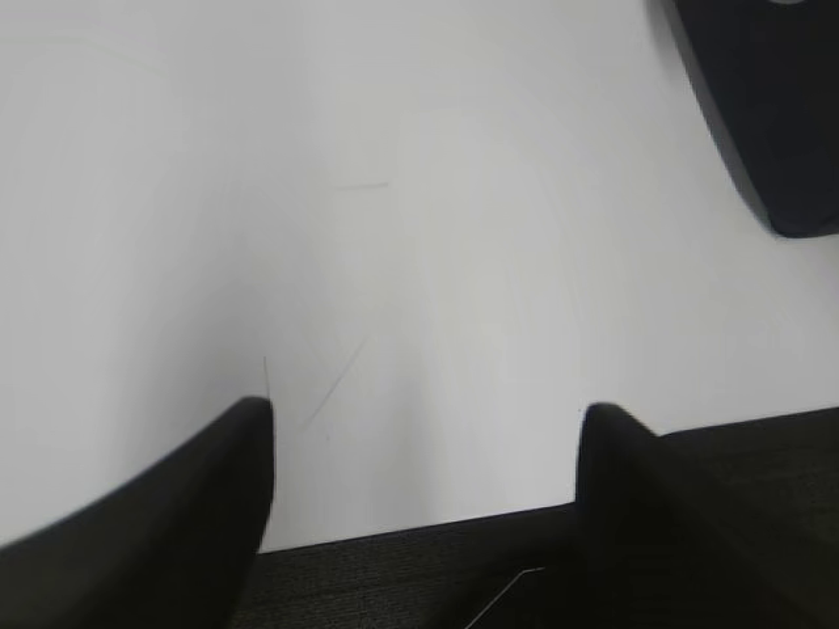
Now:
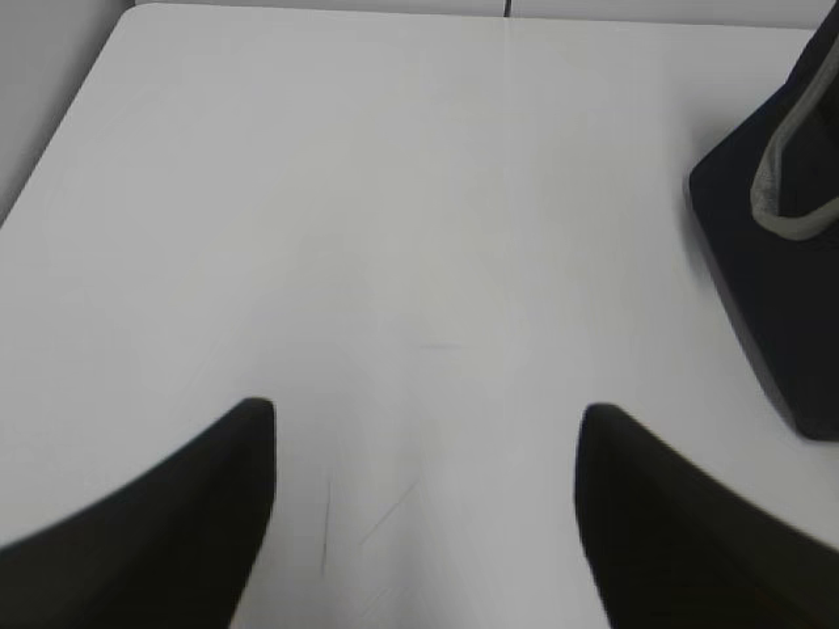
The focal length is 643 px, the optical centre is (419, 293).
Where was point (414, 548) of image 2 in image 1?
[372, 421]
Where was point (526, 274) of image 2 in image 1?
[462, 79]
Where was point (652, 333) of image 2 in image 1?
[612, 134]
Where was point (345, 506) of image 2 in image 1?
[290, 389]
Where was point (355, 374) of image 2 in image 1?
[277, 236]
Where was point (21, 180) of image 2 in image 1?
out of view
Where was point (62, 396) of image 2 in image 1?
out of view
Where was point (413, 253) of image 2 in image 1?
[322, 69]
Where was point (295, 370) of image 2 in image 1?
[205, 242]
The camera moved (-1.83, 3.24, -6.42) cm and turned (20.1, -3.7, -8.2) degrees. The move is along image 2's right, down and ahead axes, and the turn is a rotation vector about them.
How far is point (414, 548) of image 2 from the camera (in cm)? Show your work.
Match in image 1: (372, 421)
Lens distortion: small
With the camera's turn undone = (372, 421) rotated by (-20.1, 3.7, 8.2) degrees = (372, 676)
Shift in y = 676 - 548 = 128 px
Pixels from centre = 676 - 293 = 383 px
Depth = (focal length * move down - pixels from centre * move ahead) / shift = (643 * 3.24 - 383 * (-6.42)) / 128 = (2083.32 - (-2458.86)) / 128 = 4542.18 / 128 = 35.5 cm
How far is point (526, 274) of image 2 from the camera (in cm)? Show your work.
Match in image 1: (462, 79)
Lens distortion: small
With the camera's turn undone = (462, 79) rotated by (-20.1, 3.7, 8.2) degrees = (514, 321)
Shift in y = 321 - 274 = 47 px
Pixels from centre = 321 - 293 = 28 px
Depth = (focal length * move down - pixels from centre * move ahead) / shift = (643 * 3.24 - 28 * (-6.42)) / 47 = (2083.32 - (-179.76)) / 47 = 2263.08 / 47 = 48.2 cm
